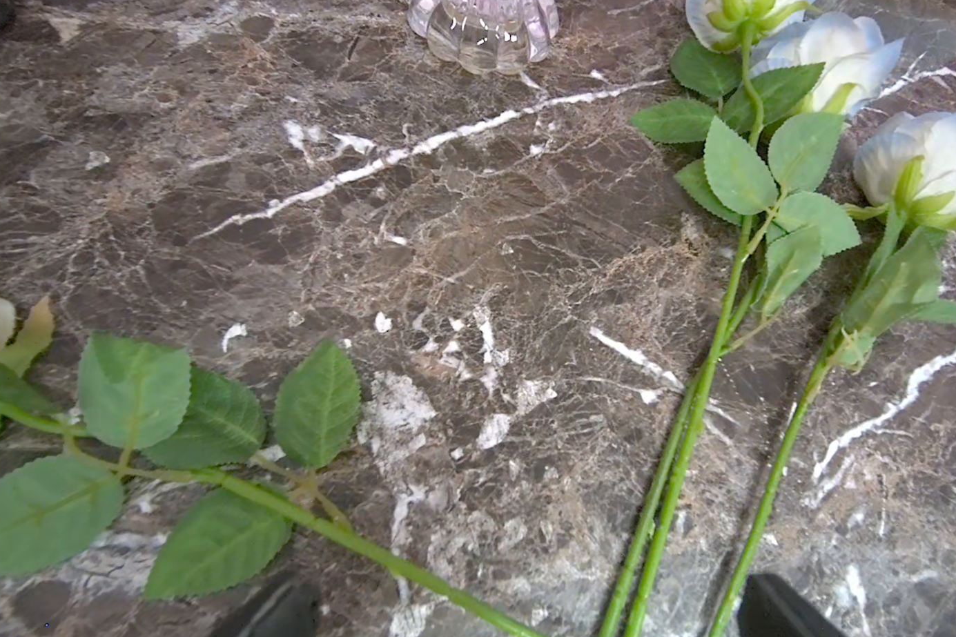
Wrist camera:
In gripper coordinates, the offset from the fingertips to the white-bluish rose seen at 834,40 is 0.171m right, 0.109m up and 0.236m forward.
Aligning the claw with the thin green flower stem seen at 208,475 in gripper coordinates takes 0.120m left and 0.035m down.
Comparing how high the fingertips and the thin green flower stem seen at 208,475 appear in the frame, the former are lower.
